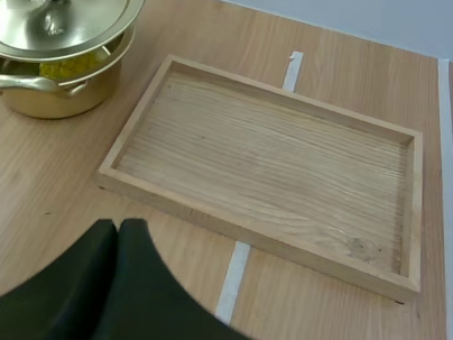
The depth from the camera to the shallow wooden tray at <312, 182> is 38 cm.
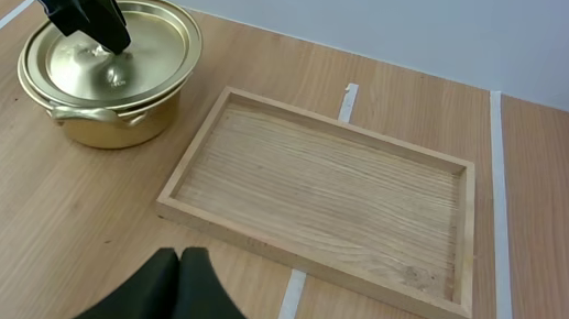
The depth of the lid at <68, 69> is 39 cm.
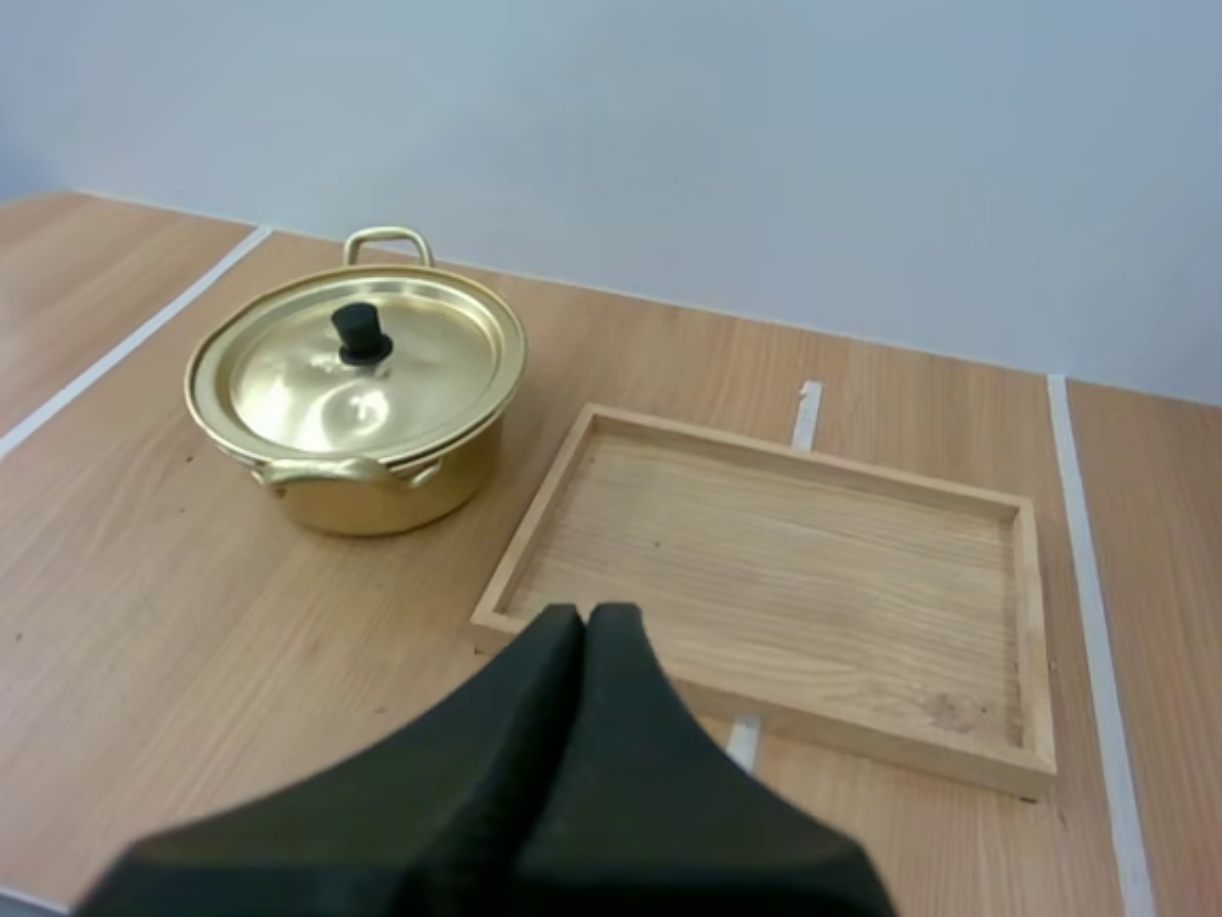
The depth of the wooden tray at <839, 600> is 41 cm.
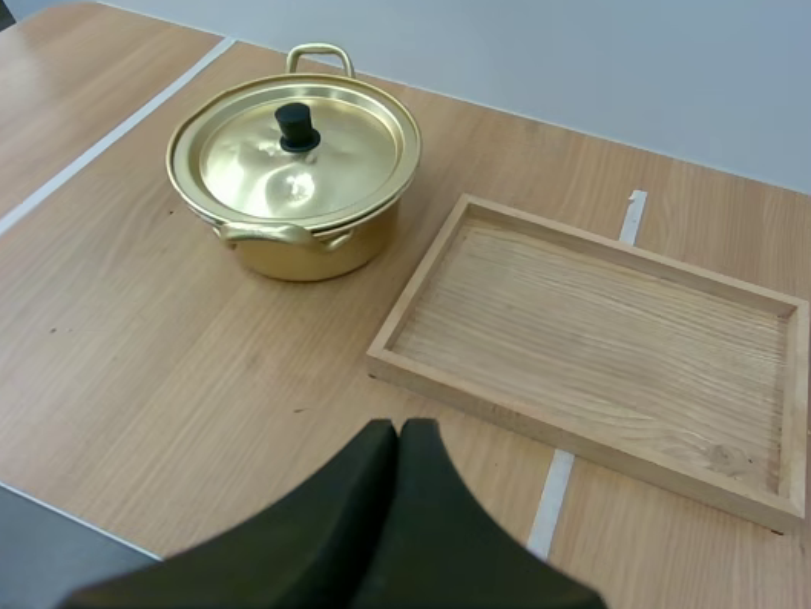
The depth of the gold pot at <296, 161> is 39 cm.
